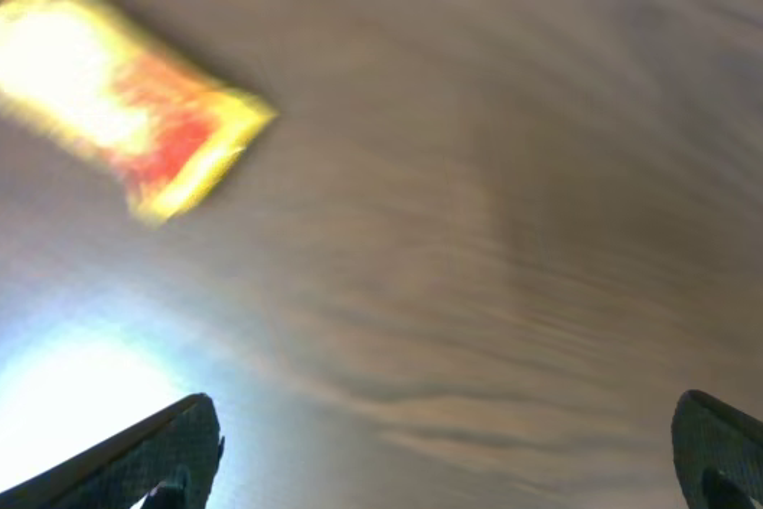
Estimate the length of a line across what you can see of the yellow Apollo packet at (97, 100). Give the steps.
Physical size ≈ 6.8 cm
Edges: (64, 146), (147, 35)
Apparent size = √((147 - 64)² + (146 - 35)²) = 139 px
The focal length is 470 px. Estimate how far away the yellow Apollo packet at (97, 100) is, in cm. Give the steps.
Distance = focal length · physical size / apparent size = 470 · 6.8 / 139 = 23.0 cm
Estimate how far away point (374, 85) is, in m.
0.25
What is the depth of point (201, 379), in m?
0.23
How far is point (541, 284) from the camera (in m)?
0.26
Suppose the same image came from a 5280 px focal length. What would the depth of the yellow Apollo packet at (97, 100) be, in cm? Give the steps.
Distance = focal length · physical size / apparent size = 5280 · 6.8 / 139 = 258.3 cm
